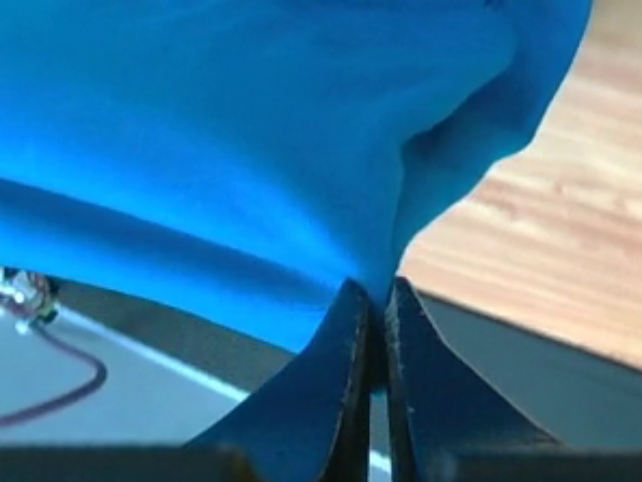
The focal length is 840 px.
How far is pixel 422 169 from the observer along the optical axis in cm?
22.6

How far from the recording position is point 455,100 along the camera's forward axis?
0.222m

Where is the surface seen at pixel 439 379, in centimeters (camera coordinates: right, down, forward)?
(1.4, 1.6, 9.6)

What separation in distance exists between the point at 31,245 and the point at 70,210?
16 millimetres

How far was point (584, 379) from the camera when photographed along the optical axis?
356 mm

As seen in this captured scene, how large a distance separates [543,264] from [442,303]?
0.061 metres

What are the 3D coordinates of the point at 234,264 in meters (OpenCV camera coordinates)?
(-0.018, 0.005, 0.185)

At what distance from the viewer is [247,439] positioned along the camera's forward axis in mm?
81

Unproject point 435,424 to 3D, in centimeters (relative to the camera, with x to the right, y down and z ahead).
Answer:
(1.1, 1.8, 8.3)

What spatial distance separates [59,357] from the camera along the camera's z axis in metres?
0.626

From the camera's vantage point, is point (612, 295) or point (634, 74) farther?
point (612, 295)

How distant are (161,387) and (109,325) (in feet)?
0.173

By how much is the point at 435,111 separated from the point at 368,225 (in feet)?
0.225

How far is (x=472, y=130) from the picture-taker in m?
0.247

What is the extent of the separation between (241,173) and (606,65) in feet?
0.534

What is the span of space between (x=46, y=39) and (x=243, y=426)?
16.8 centimetres

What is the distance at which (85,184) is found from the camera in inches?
7.71

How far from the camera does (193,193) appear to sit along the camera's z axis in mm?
180

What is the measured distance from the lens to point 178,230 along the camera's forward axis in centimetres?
18.7
